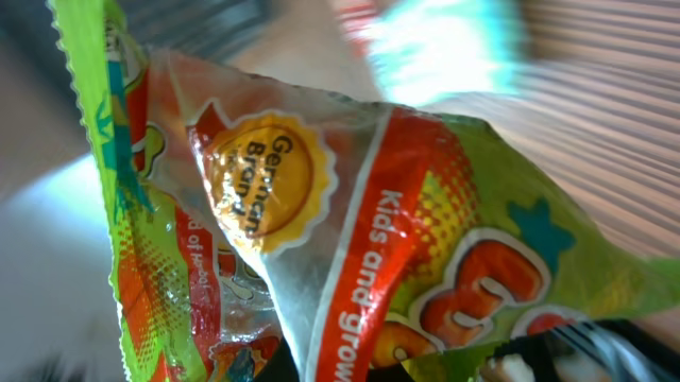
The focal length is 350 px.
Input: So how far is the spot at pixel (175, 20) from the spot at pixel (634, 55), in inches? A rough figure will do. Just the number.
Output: 17
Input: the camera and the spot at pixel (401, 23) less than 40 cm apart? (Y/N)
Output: Y.
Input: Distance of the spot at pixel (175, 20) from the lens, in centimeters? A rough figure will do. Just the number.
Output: 41
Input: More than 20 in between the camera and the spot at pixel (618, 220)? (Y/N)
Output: N.
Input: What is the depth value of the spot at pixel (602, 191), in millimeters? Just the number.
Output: 217
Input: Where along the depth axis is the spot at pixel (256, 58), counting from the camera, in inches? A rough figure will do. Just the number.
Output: 19
